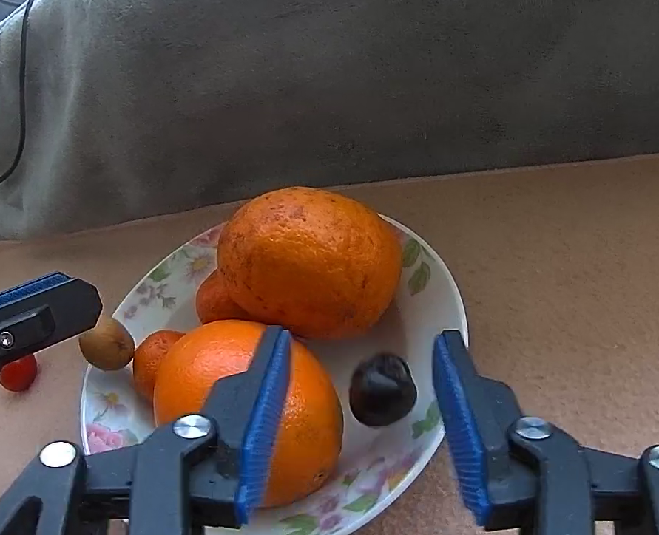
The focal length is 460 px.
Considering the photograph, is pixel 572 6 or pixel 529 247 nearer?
pixel 572 6

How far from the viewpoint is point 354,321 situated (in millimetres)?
165

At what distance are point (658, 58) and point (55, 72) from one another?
0.346 m

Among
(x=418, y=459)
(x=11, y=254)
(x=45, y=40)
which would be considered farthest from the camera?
(x=11, y=254)

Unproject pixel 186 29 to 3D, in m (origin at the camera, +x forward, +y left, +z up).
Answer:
(0.194, 0.072, 0.114)

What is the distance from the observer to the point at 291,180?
26.8cm

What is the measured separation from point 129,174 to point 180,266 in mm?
77

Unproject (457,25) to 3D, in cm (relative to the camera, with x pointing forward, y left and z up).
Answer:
(17.8, -5.7, 10.8)

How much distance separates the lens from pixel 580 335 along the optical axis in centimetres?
16.9

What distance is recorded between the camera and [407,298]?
0.192 meters

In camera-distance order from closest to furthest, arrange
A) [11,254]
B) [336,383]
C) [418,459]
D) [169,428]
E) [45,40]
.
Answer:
[169,428]
[418,459]
[336,383]
[45,40]
[11,254]

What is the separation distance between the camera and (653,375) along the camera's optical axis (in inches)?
5.73

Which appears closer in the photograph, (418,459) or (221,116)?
(418,459)

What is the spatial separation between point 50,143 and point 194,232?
124 millimetres

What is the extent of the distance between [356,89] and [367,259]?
0.333 ft

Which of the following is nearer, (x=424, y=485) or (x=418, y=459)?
(x=418, y=459)

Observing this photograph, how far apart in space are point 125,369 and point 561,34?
0.264 metres

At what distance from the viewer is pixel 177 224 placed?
297 millimetres

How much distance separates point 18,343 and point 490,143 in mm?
231

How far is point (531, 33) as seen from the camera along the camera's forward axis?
0.172 metres

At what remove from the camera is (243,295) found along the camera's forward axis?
162 mm

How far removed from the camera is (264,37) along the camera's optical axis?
0.196 m

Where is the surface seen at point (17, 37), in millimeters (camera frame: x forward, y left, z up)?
(221, 211, 145)
